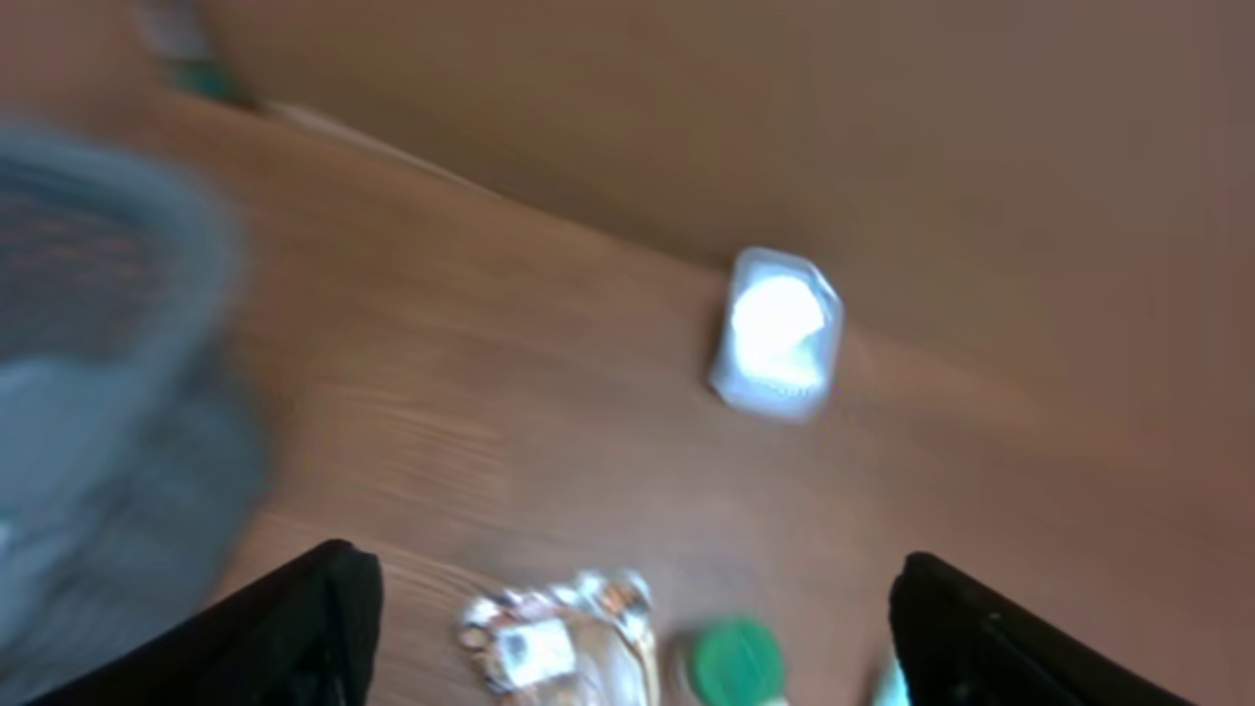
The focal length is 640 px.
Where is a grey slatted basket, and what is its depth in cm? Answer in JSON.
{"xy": [132, 444], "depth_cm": 25.8}
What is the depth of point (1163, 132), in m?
0.46
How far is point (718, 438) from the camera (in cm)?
61.8
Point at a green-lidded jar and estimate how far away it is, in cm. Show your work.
Pixel: (734, 659)
Edges: (685, 660), (783, 660)
Span in pixels = 783 - 685 = 98 px
True span ≈ 7.1 cm
Depth = focal length * true span / span in pixels = 640 * 7.1 / 98 = 46.4 cm
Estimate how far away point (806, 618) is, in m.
0.55
